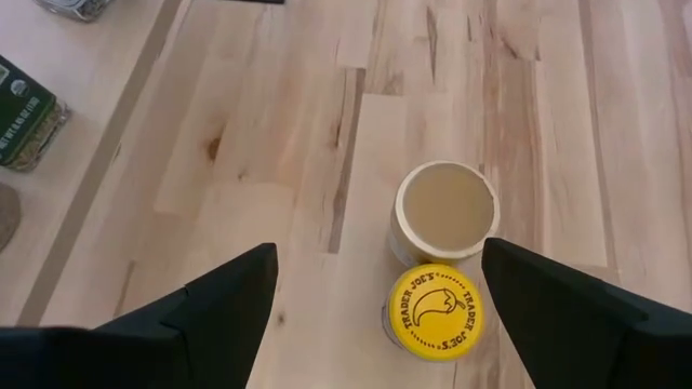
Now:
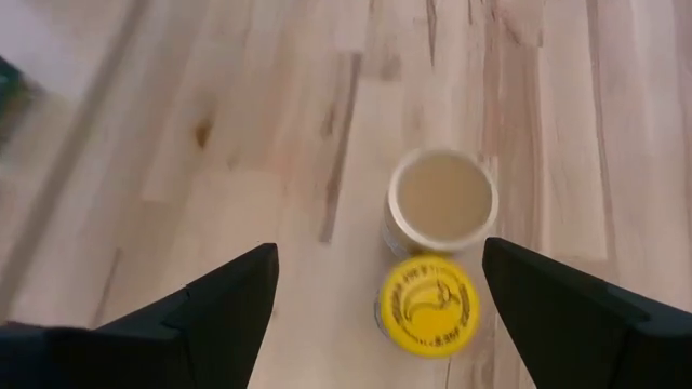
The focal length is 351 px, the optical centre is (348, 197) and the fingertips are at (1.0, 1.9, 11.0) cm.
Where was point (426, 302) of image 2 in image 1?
[433, 308]
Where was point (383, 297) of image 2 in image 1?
[391, 304]
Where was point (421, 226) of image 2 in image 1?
[427, 236]
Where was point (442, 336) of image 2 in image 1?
[449, 340]
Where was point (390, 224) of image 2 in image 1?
[398, 234]
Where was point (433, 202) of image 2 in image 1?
[438, 213]
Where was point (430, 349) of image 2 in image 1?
[438, 352]
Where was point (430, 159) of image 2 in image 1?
[435, 172]
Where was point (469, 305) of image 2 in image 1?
[475, 310]
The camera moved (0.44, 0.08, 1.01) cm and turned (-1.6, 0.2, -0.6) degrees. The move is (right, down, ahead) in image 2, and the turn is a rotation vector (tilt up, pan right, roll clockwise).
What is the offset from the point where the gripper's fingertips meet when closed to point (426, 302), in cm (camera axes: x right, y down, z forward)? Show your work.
Match in image 1: (433, 308)
Lens distortion: small
Without the rotation = (433, 308) rotated by (1.6, -0.2, 0.6) degrees = (430, 298)
Shift in x = 430 − 426 = 4 px, too small to triangulate
Depth by eye ≈ 17.0 cm
Right of the camera = (x − centre x) × depth / focal length = (426 − 348) × 17.0 / 351 = 3.8 cm
Down from the camera = (y − centre y) × depth / focal length = (302 − 197) × 17.0 / 351 = 5.1 cm
From the fingertips = (right, down, depth) − fingertips = (3.8, 5.1, 17.0) − (1.0, 1.9, 11.0) = (2.8, 3.2, 6.0) cm
Is that point where the fingertips would close? no
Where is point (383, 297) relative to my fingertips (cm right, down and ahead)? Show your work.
Match in image 1: (391, 304)
Lens distortion: small
Without the rotation = (391, 304) rotated by (1.6, -0.2, 0.6) degrees = (388, 294)
Shift in x = 388 − 383 = 5 px, too small to triangulate
Depth by eye ≈ 17.5 cm
Right of the camera = (x − centre x) × depth / focal length = (383 − 348) × 17.5 / 351 = 1.7 cm
Down from the camera = (y − centre y) × depth / focal length = (297 − 197) × 17.5 / 351 = 5.0 cm
From the fingertips = (right, down, depth) − fingertips = (1.7, 5.0, 17.5) − (1.0, 1.9, 11.0) = (0.7, 3.1, 6.5) cm
Is that point where the fingertips would close? no
